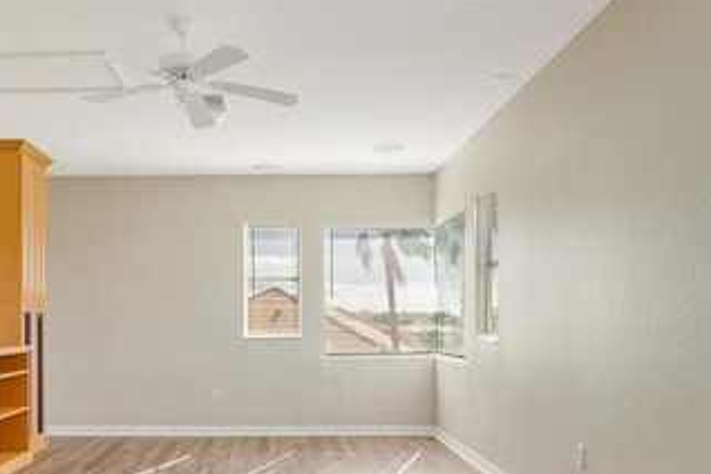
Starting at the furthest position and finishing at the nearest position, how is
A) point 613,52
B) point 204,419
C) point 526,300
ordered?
point 204,419 > point 526,300 > point 613,52

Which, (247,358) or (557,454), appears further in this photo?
(247,358)

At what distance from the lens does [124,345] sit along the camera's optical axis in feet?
21.9

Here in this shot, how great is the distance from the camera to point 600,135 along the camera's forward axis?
3615mm

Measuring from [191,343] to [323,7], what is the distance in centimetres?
429

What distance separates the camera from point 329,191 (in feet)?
23.7

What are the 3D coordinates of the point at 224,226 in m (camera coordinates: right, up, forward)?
(-1.40, 0.09, 6.98)

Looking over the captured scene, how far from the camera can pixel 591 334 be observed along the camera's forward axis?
3.59 m

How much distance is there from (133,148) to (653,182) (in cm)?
424

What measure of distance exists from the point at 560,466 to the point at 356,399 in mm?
3277

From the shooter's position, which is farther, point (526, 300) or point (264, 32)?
point (526, 300)

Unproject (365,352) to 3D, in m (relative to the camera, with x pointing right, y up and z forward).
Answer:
(0.08, -1.25, 7.06)

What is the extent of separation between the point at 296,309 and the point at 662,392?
4.52 m

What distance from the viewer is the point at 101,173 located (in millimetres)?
6729

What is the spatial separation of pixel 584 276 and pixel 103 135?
3.77 meters

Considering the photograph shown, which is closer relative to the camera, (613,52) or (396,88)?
(613,52)

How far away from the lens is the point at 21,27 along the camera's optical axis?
345 centimetres

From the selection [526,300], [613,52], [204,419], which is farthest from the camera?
[204,419]

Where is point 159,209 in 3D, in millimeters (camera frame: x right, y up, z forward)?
(-2084, 284, 6909)

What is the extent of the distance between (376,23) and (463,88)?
1207mm

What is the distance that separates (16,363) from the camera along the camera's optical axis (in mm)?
5082

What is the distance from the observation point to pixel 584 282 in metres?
3.71

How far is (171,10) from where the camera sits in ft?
11.0
